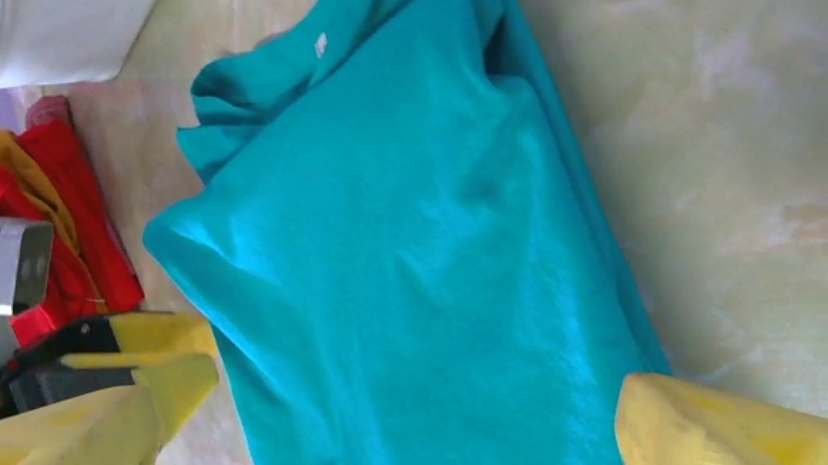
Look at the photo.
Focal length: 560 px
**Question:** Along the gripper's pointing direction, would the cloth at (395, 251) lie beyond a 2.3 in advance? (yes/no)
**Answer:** yes

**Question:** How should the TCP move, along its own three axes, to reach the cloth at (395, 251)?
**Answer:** right 0.2 in; down 0.9 in; forward 3.5 in

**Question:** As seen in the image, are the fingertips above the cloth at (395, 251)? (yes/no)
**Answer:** no

